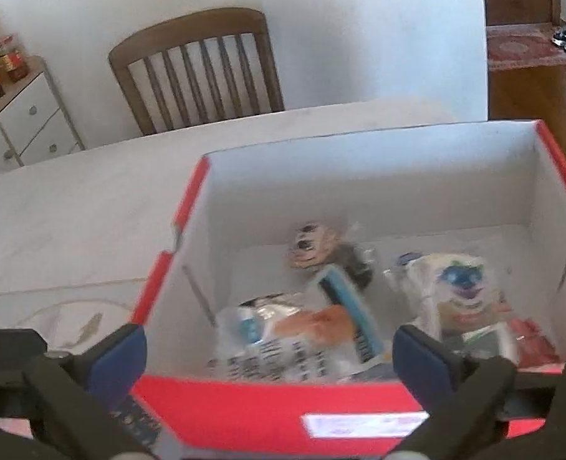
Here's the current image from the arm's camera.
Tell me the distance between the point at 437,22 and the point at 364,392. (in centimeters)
approx 119.9 centimeters
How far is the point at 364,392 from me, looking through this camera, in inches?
Roughly 7.8 inches from the viewpoint.
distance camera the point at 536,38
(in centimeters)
Maybe 236.5 centimeters.
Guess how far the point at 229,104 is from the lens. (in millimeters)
Approximately 1297 millimeters.
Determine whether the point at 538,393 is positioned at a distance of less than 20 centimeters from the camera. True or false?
true
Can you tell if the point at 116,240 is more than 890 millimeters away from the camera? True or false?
false
